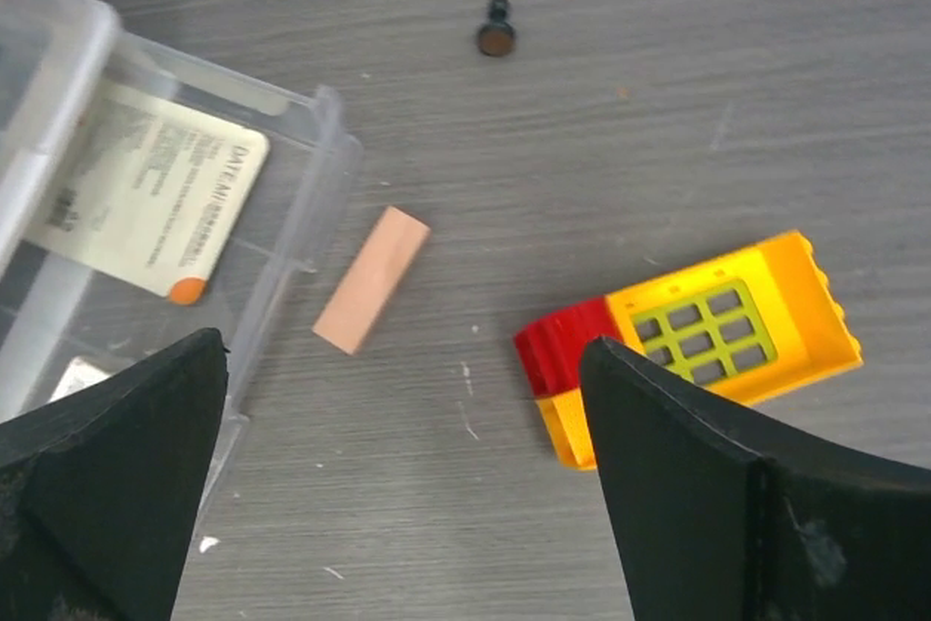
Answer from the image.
If the image centre were the origin and the x-axis pointed right, would the pulled-out drawers located at (254, 257)'s x value be positive or negative? negative
If a line-scan sensor read this frame column by column starting from the left edge, which would it capture first, the red-and-yellow block located at (688, 340) or the tan wooden block located at (374, 279)? the tan wooden block
